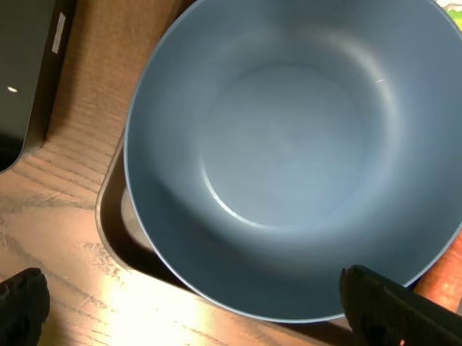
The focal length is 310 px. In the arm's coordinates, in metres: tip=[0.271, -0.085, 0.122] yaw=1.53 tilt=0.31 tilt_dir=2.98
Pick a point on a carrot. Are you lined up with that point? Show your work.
Carrot: at (443, 283)
Spot straight below the gripper: (184, 198)
Error right in the image ~ 0.181 m
Error up in the image ~ -0.059 m
Image right, in the arm's axes = (cos(yaw), sin(yaw)) = (cos(1.53), sin(1.53)) = (0.041, 0.999)
Image up, in the arm's axes = (-sin(yaw), cos(yaw)) = (-0.999, 0.041)
Move = error right * image right + error up * image up = 0.181 * (0.041, 0.999) + (-0.059) * (-0.999, 0.041) = (0.066, 0.178) m
New position = tip + move = (0.271, -0.085) + (0.066, 0.178) = (0.337, 0.093) m
Distance to move = sqrt(0.066**2 + 0.178**2) = 0.190 m
Lined up (within 0.02 m)? 0.190 >= 0.02, so no
